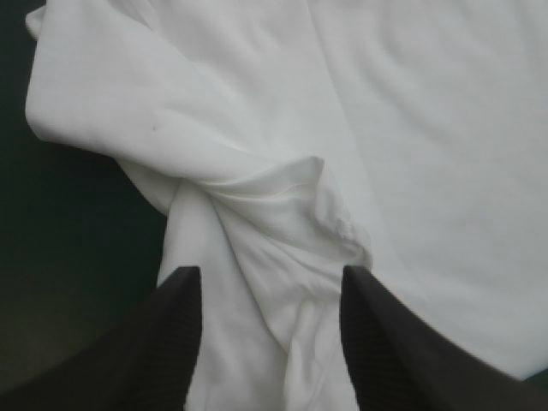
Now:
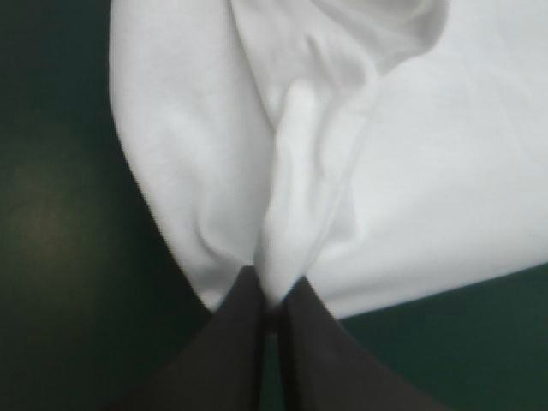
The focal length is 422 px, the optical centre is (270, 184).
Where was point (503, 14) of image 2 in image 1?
[398, 251]
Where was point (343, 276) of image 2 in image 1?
out of view
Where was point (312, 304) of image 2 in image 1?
on the gripper
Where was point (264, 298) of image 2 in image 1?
on the gripper
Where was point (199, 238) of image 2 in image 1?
out of view
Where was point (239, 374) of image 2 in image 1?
on the gripper
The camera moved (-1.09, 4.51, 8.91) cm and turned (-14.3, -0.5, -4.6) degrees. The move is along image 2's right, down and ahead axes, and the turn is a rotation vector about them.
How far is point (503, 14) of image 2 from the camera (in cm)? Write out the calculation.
Same point in image 1: (398, 251)
Lens distortion: small
With the camera's turn undone = (398, 251) rotated by (14.3, 0.5, 4.6) degrees = (399, 155)
Parallax in y = 155 - 14 = 141 px
Pixels from centre = 155 - 184 = -29 px
Depth = (focal length * move down - pixels from centre * move ahead) / parallax = (422 * 4.51 - (-29) * 8.91) / 141 = (1903.22 - (-258.39)) / 141 = 2161.61 / 141 = 15.3 cm
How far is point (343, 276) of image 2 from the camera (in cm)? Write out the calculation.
Same point in image 1: out of view, so can't triangulate
Estimated depth ≈ 14.8 cm
